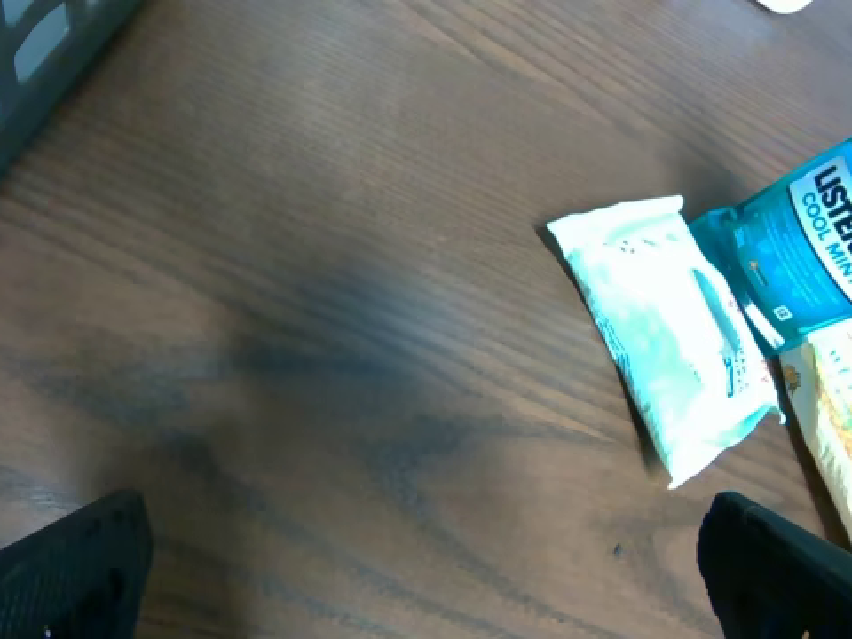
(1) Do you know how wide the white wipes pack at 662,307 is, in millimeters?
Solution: 57 mm
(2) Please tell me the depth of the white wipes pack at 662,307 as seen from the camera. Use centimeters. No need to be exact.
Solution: 24 cm
